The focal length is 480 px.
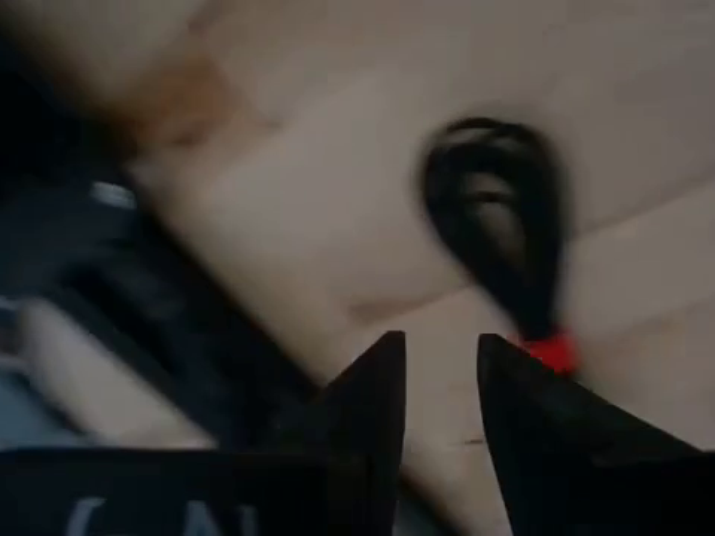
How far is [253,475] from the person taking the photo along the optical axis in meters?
0.04

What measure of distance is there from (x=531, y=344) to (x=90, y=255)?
0.626 ft

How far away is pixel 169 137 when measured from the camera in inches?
7.87

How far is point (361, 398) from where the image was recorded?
7.2cm

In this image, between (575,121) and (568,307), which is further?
(568,307)

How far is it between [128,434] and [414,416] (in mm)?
215

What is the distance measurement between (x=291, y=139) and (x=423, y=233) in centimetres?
6.3

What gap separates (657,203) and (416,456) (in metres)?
0.19

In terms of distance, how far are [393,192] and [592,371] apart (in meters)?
0.12

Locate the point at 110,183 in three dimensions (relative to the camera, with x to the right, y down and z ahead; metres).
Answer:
(-0.096, -0.033, 0.198)

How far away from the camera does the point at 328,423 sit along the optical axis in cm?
6.4

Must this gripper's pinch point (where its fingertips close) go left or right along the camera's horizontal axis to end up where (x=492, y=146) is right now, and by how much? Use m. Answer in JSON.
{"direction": "right", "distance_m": 0.026}

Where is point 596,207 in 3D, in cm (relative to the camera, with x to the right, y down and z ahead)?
(8.7, -2.2, 16.8)

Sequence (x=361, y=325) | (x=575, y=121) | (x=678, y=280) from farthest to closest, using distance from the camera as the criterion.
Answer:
(x=361, y=325), (x=678, y=280), (x=575, y=121)

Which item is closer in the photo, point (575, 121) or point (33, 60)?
point (575, 121)

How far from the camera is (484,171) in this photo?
0.17 m

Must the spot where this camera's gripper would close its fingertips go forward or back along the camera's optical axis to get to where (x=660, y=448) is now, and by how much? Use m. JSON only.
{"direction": "back", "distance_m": 0.052}

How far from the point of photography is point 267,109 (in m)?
0.18

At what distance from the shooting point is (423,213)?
0.600 ft

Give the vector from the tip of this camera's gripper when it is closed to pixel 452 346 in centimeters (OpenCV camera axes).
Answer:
(2.4, 1.7, 11.6)

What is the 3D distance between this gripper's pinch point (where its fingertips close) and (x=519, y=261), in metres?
0.09

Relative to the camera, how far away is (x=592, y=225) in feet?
0.56

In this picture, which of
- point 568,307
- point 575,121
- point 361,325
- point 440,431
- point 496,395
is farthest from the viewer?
point 440,431

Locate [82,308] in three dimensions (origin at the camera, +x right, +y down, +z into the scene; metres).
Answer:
(-0.126, 0.019, 0.234)

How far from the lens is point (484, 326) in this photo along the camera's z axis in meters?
0.21

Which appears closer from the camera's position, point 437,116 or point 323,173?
point 437,116

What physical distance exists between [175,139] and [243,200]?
0.04 metres
